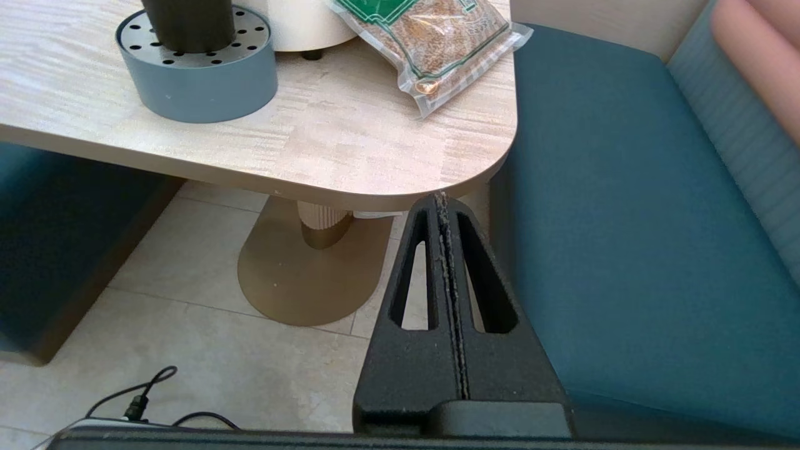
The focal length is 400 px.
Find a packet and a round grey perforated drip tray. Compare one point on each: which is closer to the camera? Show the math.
Packet: pixel (442, 38), depth ≈ 37.4 cm
Round grey perforated drip tray: pixel (212, 86), depth ≈ 31.4 cm
Depths: 31.4 < 37.4
Closer: round grey perforated drip tray
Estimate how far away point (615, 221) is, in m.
0.743
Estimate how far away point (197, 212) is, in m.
1.117
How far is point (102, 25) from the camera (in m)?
0.406
